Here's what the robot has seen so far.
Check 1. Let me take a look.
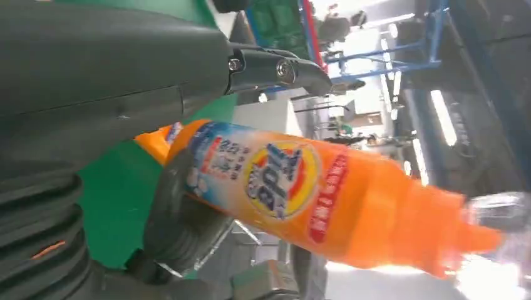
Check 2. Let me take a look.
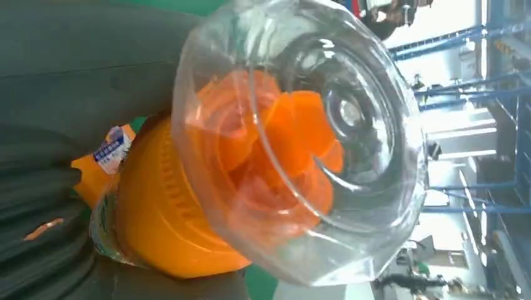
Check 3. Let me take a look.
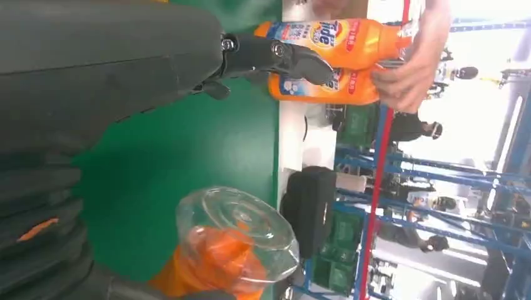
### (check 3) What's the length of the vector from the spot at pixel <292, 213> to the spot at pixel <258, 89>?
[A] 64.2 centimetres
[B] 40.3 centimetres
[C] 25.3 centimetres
B

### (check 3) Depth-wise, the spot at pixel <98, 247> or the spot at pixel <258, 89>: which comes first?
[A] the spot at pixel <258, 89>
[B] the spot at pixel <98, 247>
B

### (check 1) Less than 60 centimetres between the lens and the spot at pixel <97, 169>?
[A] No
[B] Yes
B

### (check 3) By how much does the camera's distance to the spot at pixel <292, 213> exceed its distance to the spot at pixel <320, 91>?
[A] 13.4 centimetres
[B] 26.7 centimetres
B

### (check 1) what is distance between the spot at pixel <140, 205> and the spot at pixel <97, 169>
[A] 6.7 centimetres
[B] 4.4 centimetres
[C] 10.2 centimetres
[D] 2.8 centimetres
C

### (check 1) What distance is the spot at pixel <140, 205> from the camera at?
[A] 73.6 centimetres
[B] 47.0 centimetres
B

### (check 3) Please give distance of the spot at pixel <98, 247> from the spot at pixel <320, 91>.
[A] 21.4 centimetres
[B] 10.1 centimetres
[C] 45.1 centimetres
C

